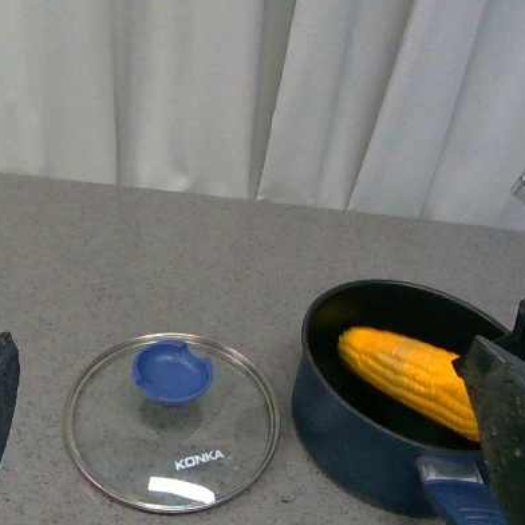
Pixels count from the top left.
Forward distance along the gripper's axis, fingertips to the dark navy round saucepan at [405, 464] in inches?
5.6 in.
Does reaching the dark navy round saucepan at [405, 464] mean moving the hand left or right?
Right.
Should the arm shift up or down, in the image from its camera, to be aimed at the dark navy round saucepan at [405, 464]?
Down.
